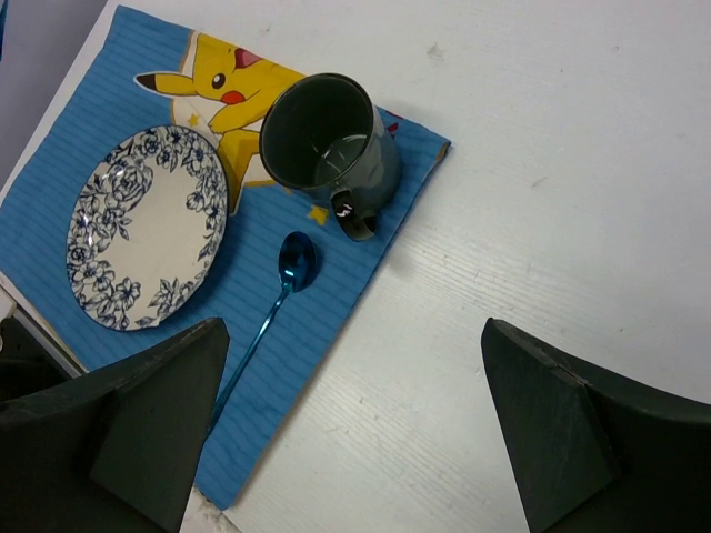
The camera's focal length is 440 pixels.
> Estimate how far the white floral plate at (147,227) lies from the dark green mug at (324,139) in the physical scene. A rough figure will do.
I'd say 0.22 m.
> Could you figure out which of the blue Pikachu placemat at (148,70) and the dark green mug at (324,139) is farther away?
The blue Pikachu placemat is farther.
